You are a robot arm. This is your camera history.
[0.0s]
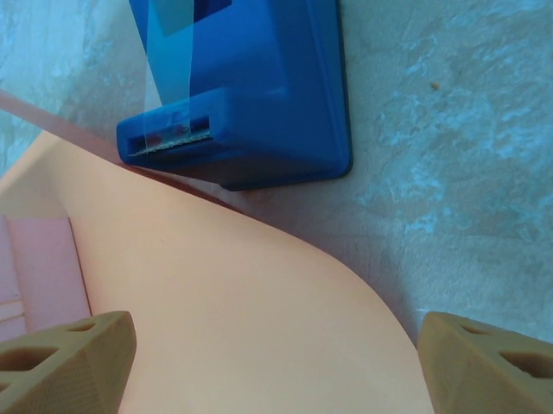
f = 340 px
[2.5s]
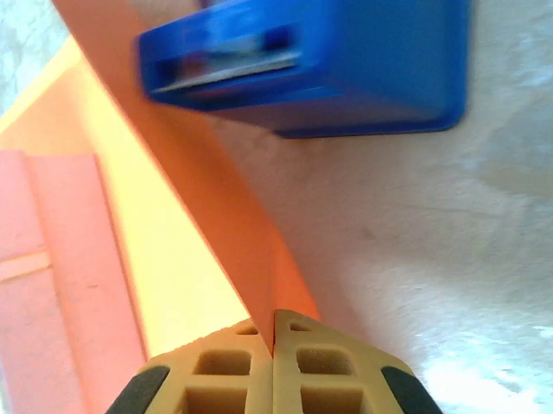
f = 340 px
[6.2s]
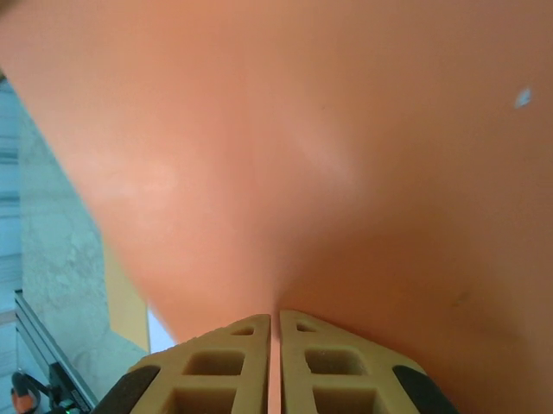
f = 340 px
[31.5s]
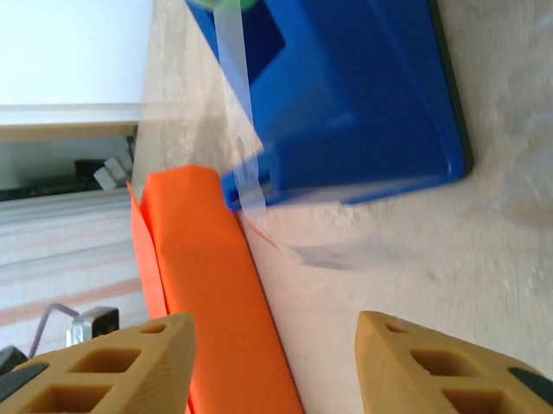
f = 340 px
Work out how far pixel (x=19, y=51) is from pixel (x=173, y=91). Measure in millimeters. approx. 289 mm
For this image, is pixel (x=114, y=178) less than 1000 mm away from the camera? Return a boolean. false
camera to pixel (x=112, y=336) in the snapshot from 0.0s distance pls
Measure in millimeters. approx. 84 mm
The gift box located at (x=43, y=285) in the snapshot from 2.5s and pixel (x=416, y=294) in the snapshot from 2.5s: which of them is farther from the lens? the gift box located at (x=43, y=285) in the snapshot from 2.5s
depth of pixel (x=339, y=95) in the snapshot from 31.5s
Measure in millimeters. approx. 93 mm
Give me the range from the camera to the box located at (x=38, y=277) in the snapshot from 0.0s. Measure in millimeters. approx. 202 mm
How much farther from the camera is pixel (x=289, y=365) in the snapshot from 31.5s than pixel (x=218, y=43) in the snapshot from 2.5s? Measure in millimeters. 193 mm
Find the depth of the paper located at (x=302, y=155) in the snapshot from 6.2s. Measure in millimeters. approx. 88 mm
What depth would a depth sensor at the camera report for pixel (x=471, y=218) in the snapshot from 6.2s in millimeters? approx. 69 mm
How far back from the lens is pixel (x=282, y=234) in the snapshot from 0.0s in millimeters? approx. 151 mm
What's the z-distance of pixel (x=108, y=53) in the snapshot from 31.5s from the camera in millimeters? approx. 553 mm
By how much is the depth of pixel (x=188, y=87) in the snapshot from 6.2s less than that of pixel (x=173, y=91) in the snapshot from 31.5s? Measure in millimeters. 299 mm
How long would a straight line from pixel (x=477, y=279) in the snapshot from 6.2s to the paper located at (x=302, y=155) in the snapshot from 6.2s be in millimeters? approx. 48 mm
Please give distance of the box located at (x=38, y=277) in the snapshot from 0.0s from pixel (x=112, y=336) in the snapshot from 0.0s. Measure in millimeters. approx. 155 mm
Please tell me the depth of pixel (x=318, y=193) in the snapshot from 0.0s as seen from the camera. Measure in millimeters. approx. 142 mm
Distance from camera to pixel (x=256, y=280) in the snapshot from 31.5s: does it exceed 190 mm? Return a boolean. true
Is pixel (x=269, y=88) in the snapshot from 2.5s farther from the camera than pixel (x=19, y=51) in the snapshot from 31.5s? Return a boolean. false
